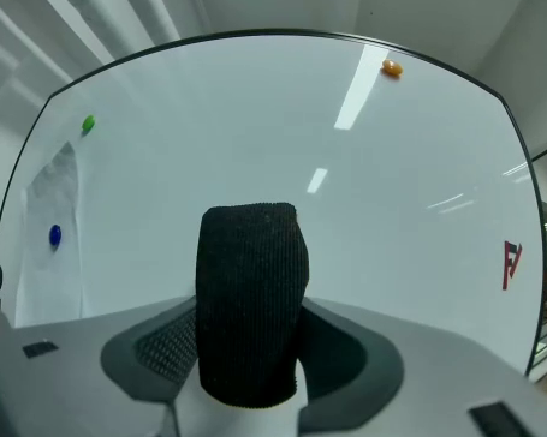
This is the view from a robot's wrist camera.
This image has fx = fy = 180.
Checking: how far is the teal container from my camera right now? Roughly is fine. There isn't a teal container in this view.
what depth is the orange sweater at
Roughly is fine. No orange sweater in view, so I can't say.
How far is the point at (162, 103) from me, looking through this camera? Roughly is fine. About 7 inches
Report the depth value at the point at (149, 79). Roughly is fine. About 8 inches
